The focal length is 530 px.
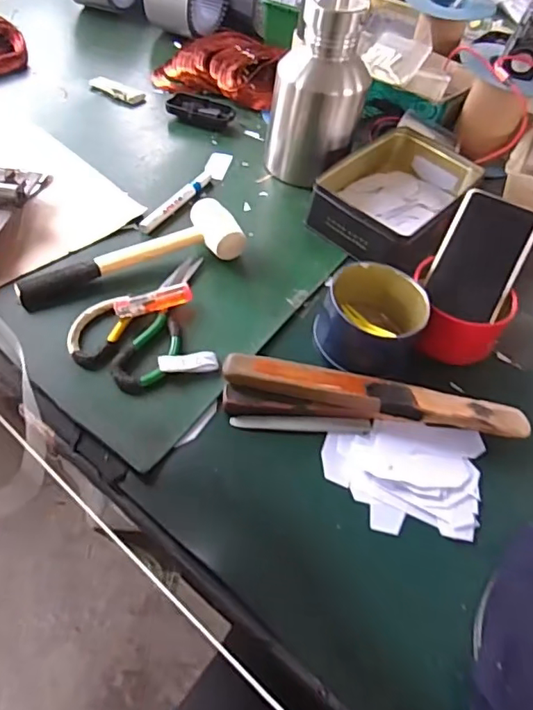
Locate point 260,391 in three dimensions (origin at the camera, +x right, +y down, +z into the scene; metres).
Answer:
(-0.007, 0.030, 0.521)

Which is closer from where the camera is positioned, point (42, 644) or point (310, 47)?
point (310, 47)

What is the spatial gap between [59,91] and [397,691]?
0.921 metres

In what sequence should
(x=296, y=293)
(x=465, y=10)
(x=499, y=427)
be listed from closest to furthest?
(x=499, y=427)
(x=296, y=293)
(x=465, y=10)

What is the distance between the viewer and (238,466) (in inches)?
19.64

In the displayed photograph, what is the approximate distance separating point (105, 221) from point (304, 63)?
0.327 metres

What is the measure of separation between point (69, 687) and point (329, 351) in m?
0.875

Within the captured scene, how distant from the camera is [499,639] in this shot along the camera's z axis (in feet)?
1.443

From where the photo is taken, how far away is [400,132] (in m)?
0.762

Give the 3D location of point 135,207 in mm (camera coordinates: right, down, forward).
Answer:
(-173, -197, 669)

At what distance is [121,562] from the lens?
1.172 meters

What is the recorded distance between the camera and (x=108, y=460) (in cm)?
48.3

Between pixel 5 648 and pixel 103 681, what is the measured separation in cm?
19.0

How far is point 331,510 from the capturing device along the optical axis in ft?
1.613

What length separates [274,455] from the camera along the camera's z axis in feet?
1.677

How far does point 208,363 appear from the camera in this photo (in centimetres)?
54.2

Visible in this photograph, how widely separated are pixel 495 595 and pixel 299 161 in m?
0.547

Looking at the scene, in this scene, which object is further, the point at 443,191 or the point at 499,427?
the point at 443,191

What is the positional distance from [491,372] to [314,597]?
11.97 inches

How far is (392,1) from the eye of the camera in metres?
1.009

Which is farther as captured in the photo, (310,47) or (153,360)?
(310,47)

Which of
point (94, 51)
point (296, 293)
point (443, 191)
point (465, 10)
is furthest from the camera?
point (94, 51)

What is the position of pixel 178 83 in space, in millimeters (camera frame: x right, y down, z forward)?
(-159, -491, 883)
